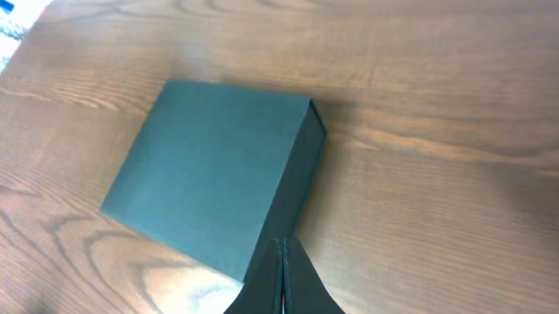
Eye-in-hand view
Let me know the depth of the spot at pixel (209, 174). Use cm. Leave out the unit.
29.3
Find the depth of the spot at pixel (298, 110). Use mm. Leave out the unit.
286
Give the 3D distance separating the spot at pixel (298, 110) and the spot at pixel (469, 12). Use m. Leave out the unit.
0.259
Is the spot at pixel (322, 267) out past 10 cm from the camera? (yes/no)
yes
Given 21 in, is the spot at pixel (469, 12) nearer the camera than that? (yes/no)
yes
